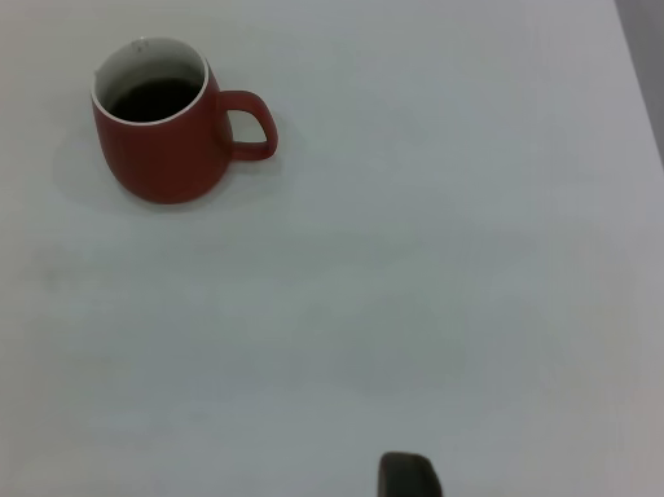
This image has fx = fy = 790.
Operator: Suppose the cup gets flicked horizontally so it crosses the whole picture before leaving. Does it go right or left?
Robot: right
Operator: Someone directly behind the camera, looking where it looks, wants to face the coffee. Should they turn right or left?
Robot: left
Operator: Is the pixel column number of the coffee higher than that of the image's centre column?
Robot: no
